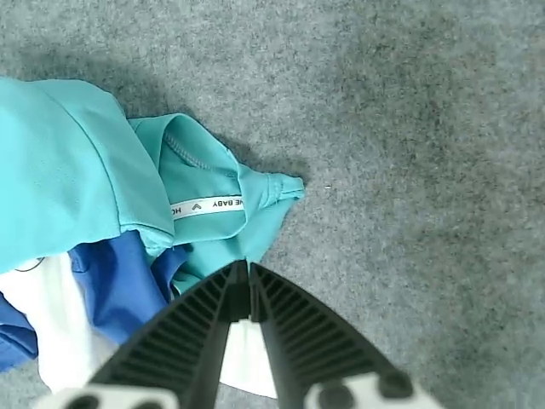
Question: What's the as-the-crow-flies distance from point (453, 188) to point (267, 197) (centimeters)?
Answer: ~12 centimeters

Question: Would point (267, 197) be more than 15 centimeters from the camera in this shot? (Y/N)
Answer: Y

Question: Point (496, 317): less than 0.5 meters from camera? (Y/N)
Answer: Y

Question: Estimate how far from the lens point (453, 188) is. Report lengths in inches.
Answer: Somewhere near 10 inches.

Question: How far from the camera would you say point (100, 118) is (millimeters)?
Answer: 204 millimeters or so.

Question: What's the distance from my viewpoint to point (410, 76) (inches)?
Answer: Around 10 inches.

